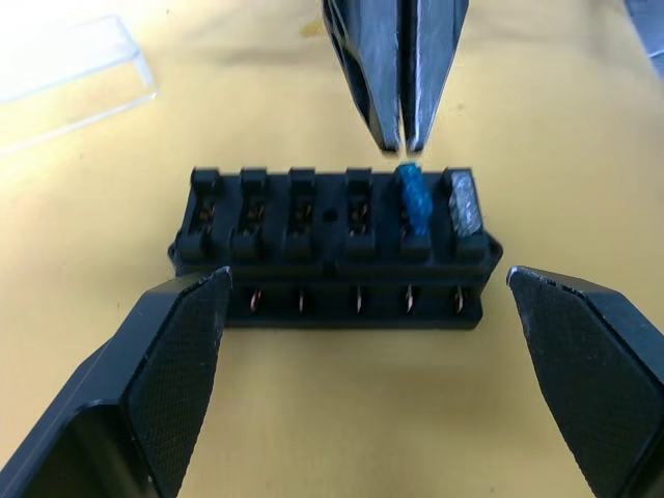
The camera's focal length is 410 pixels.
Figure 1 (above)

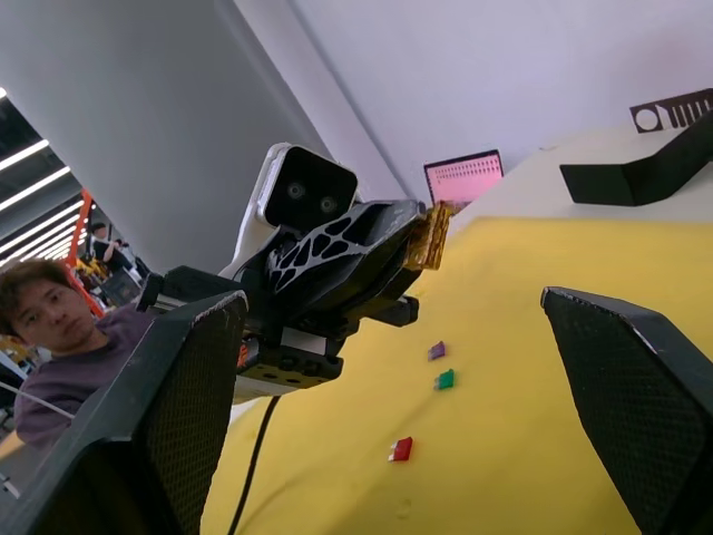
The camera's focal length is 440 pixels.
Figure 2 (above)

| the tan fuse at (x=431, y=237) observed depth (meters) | 0.116 |
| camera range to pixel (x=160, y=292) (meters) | 0.148 |
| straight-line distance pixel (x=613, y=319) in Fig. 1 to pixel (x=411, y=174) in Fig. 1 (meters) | 0.067 |
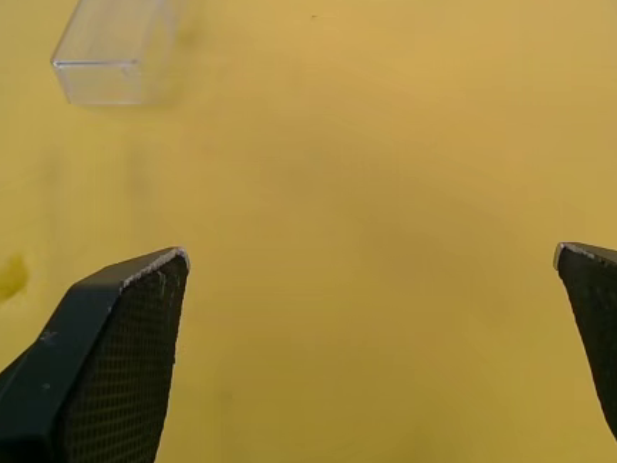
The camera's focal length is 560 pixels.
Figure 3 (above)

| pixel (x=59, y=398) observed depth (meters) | 0.059 |
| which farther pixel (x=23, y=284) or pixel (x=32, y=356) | pixel (x=23, y=284) |
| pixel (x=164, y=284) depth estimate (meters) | 0.092 |
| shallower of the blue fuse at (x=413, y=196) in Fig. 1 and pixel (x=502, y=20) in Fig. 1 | blue fuse at (x=413, y=196) in Fig. 1 |
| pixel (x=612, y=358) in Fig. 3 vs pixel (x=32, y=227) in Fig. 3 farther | pixel (x=32, y=227) in Fig. 3 |
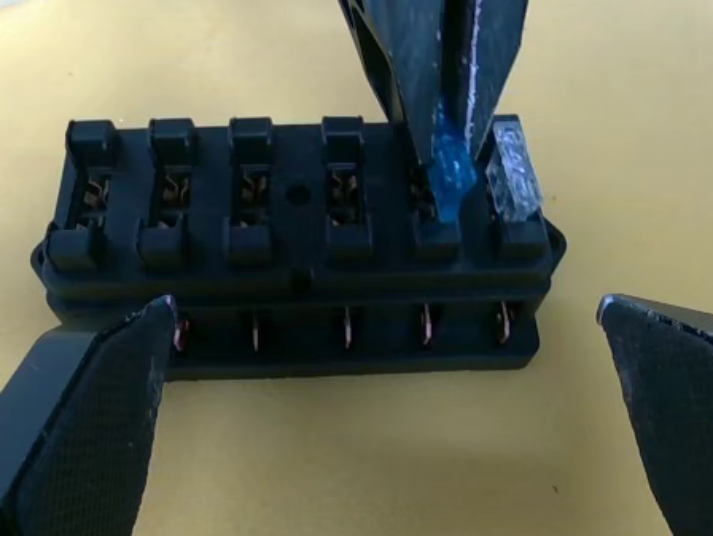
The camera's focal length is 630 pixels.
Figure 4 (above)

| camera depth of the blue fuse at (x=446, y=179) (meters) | 0.098 |
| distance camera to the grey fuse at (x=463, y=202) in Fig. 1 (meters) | 0.117 |
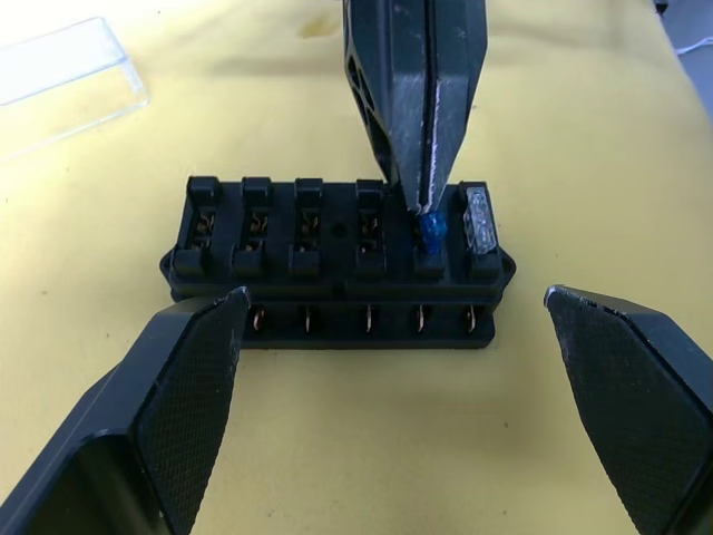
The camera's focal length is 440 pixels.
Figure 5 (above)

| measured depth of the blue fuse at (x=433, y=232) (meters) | 0.110 |
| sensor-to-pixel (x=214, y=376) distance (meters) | 0.082 |
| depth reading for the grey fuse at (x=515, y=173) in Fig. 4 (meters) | 0.107 |
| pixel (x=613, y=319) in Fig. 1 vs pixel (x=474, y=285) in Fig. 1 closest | pixel (x=613, y=319) in Fig. 1 |
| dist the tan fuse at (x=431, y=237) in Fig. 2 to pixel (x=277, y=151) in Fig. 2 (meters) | 0.120 |
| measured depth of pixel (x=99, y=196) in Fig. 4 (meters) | 0.112 |
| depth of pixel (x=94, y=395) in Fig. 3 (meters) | 0.065 |
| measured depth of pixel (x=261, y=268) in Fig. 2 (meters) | 0.180 |
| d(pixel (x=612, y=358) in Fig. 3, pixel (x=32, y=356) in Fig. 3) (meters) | 0.080 |
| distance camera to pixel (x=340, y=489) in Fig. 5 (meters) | 0.107 |
